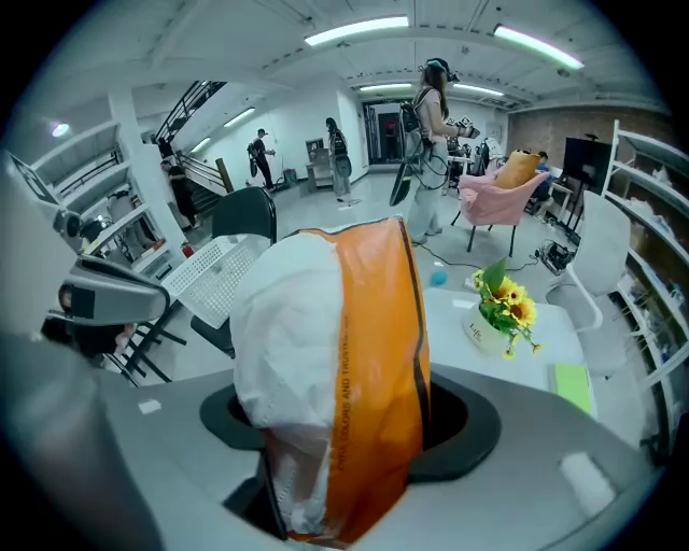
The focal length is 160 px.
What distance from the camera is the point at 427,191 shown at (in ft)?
3.833

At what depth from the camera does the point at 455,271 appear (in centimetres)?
115.0

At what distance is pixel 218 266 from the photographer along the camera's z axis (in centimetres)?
48.0

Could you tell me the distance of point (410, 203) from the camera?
2.396m

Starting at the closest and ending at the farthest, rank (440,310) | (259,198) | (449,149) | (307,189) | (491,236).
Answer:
1. (440,310)
2. (259,198)
3. (491,236)
4. (449,149)
5. (307,189)

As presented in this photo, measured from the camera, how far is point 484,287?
29.2 cm

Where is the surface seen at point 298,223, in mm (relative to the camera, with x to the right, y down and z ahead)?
(-705, -887, 2370)

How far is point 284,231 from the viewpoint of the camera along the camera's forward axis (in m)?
2.222

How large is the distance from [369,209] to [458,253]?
152.3 centimetres

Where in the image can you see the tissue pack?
(346, 377)

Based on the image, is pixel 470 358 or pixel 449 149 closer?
pixel 470 358

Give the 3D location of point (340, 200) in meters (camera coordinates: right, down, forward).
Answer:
(-0.078, -1.551, 2.949)

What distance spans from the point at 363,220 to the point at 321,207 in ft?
3.707

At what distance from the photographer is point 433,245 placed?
1446 mm

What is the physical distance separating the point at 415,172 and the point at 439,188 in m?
0.254

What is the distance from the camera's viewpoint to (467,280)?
3.360 ft

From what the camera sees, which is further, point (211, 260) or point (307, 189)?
point (307, 189)

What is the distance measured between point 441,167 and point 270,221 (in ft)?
4.365
